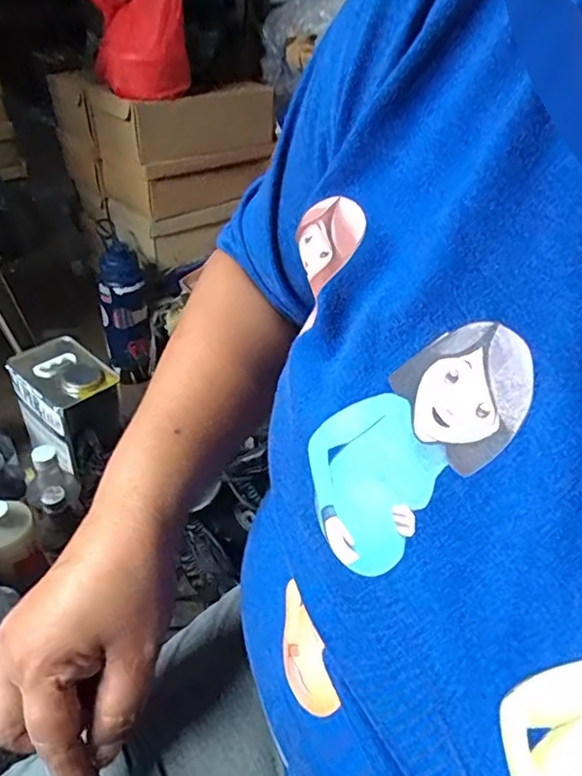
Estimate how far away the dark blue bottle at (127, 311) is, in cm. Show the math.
Endpoints: (116, 239), (130, 381)
Actual size ≈ 28.2 cm
Size in the image = √((130 − 116)² + (381 − 239)²) = 143 px
Focal length ≈ 550 px
Distance = focal length × actual size ÷ size in the image = 550 × 28.2 ÷ 143 = 108.5 cm
